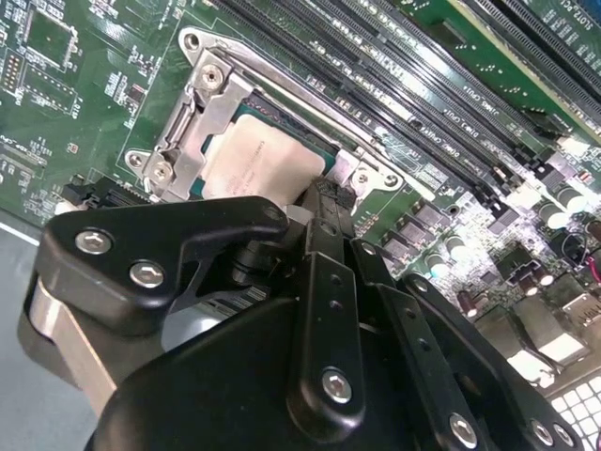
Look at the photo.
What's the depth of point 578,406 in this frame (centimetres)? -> Estimated at 15.9 cm.
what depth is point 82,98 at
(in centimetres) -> It's 14.7 cm away.
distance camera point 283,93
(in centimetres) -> Roughly 13.9 cm from the viewpoint.
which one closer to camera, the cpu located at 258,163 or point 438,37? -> Point 438,37 is closer to the camera.
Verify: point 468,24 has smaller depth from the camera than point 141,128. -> Yes.
